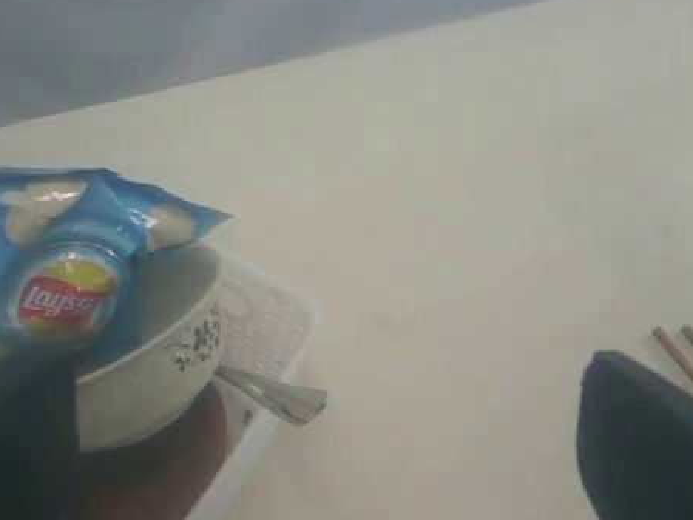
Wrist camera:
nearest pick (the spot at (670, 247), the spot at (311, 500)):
The spot at (311, 500)
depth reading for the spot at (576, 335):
0.505 metres
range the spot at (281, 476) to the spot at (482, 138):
0.328 metres
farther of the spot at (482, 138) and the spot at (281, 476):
The spot at (482, 138)
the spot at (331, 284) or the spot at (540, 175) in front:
The spot at (331, 284)
